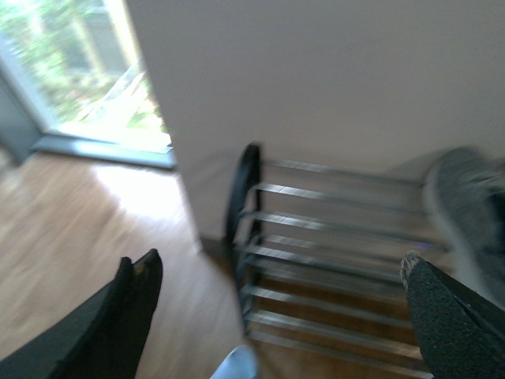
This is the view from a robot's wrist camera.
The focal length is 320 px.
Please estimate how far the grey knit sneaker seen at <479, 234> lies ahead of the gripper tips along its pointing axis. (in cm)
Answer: 19.5
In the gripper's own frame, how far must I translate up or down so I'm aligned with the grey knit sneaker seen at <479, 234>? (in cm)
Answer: 14.0 down
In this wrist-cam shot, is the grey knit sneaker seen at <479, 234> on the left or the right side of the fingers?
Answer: right
